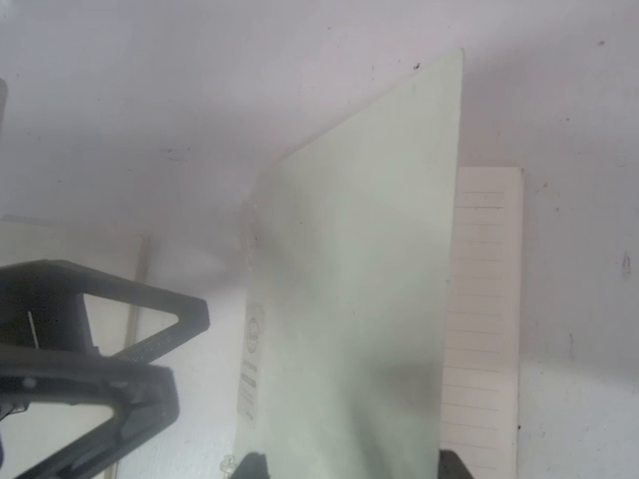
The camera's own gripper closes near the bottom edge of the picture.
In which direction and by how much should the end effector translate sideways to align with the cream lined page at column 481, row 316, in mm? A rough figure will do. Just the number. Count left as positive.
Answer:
-74
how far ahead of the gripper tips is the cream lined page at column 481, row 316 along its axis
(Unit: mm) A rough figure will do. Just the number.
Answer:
75
